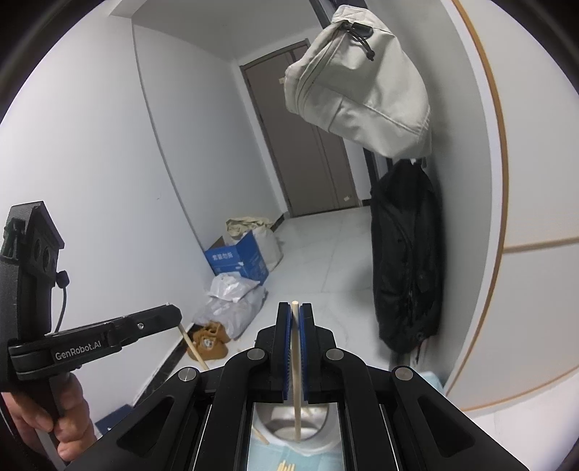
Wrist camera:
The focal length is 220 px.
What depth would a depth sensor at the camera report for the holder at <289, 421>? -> about 9.5 inches
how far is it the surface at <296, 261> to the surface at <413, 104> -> about 63.2 inches
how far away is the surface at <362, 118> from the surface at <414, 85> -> about 3.7 inches
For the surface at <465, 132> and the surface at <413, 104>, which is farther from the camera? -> the surface at <413, 104>
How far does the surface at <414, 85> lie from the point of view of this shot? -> about 7.8 inches
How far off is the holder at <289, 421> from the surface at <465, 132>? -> about 16.8 inches
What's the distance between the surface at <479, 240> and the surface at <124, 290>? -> about 51.5 inches
